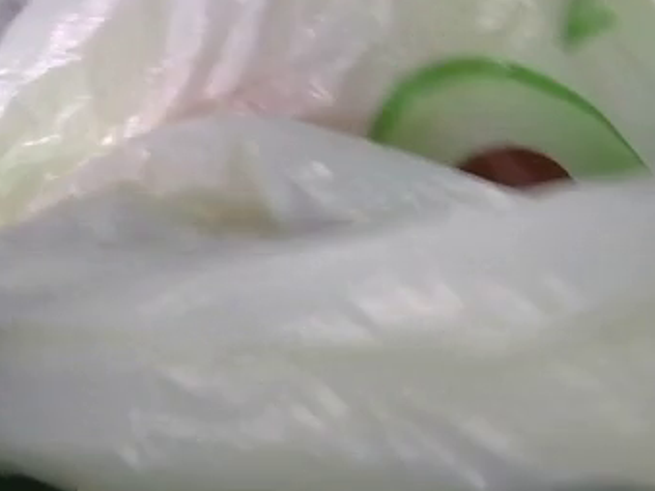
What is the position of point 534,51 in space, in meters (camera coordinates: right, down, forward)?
(0.043, -0.041, 0.156)

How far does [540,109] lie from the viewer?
0.512 ft

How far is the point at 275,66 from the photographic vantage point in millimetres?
156

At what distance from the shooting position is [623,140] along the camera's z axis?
0.516 ft

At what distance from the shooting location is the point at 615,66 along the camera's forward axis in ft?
0.518

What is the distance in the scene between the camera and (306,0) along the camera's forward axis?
15.6 cm

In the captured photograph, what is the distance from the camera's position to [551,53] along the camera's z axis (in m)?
0.156

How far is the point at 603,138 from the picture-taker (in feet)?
0.515

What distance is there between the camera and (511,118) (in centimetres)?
15.6

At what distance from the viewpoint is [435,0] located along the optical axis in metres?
0.156
